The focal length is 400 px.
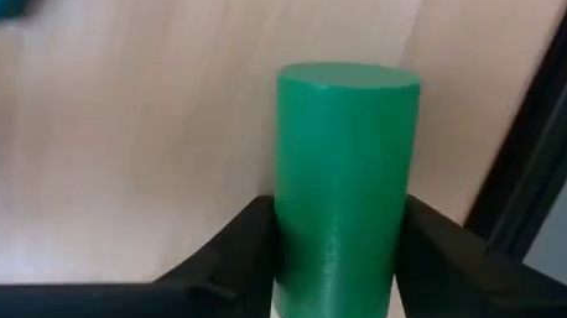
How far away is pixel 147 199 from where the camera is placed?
100 millimetres

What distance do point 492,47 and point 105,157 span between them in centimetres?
10.5

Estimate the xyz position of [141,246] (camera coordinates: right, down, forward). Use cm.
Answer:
(-3.7, 2.3, 10.5)

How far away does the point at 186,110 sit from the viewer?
9.5 cm

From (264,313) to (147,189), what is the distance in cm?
4.1

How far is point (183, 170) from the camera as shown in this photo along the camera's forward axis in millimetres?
100

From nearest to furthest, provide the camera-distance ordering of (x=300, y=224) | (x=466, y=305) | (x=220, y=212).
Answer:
(x=466, y=305)
(x=300, y=224)
(x=220, y=212)

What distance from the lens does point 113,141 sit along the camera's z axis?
93 millimetres

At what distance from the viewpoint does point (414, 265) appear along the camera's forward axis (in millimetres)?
84

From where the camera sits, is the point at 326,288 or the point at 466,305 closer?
the point at 466,305

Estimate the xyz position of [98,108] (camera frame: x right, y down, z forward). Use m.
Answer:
(-0.042, -0.011, 0.090)

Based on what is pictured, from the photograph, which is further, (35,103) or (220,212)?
(220,212)

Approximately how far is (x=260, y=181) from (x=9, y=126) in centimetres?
5.9

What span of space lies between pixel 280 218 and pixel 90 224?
0.156 ft

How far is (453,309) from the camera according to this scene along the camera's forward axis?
6.9cm

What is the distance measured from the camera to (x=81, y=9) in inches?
3.21

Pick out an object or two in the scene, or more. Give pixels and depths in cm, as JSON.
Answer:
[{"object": "green cylinder block", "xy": [346, 189], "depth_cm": 8.0}]

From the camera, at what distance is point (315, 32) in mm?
96
